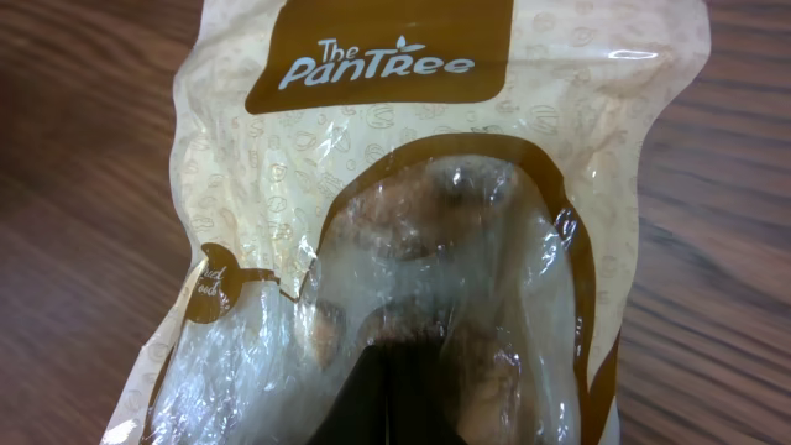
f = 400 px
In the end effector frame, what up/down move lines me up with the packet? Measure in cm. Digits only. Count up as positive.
4.8

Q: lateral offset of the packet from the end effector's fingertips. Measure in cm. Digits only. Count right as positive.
0.5

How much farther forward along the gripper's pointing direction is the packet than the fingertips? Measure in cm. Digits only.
3.9

